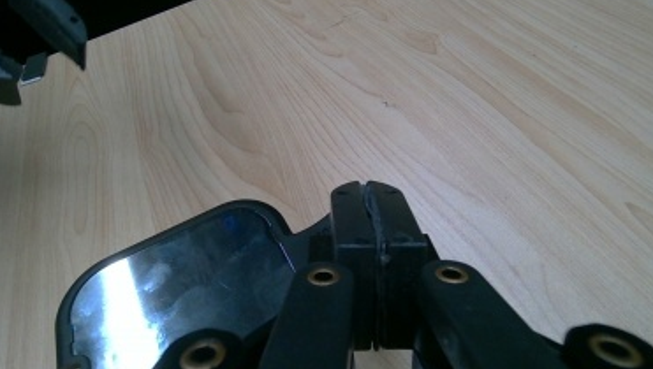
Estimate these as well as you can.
### Figure out whether the point at (388, 86) or the point at (491, 0) is nearer the camera.
(a) the point at (491, 0)
(b) the point at (388, 86)
(b) the point at (388, 86)

### Figure out whether the point at (254, 34) or the point at (439, 157) is nearer the camera.
(a) the point at (254, 34)
(b) the point at (439, 157)
(b) the point at (439, 157)

### Figure out whether the point at (440, 108) or the point at (433, 345) is nearer the camera.
(a) the point at (440, 108)
(b) the point at (433, 345)
(b) the point at (433, 345)

### please estimate depth for the point at (646, 50)
(a) 272 millimeters
(b) 70 millimeters
(c) 173 millimeters
(d) 110 millimeters
(a) 272 millimeters

### How far do you reckon the point at (646, 50) is from the point at (254, 34)?
(a) 150 millimeters
(b) 322 millimeters
(c) 70 millimeters
(d) 33 millimeters
(b) 322 millimeters

